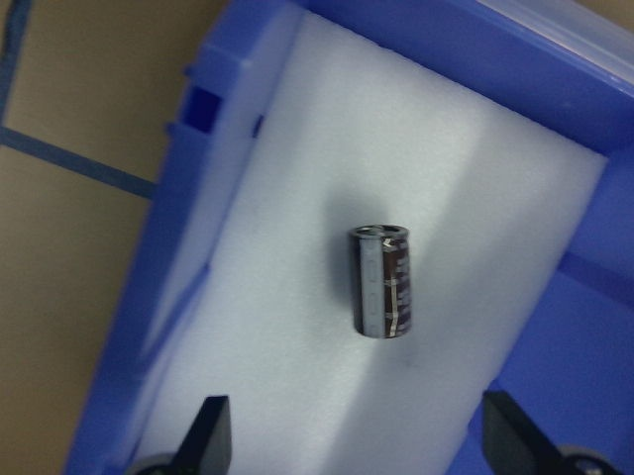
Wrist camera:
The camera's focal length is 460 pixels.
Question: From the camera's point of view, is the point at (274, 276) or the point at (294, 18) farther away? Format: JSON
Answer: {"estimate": "point at (274, 276)"}

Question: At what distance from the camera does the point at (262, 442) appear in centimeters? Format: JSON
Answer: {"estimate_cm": 28.4}

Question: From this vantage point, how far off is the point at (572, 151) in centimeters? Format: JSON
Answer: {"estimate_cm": 25.5}

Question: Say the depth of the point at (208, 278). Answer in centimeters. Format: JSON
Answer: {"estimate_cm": 25.8}

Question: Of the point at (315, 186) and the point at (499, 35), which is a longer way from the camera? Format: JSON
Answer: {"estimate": "point at (315, 186)"}

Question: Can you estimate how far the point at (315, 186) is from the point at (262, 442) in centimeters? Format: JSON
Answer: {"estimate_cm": 16.3}

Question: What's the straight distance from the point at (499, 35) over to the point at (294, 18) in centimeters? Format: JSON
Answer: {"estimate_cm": 9.1}

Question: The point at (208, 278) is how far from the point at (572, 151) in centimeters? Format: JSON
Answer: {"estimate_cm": 21.6}

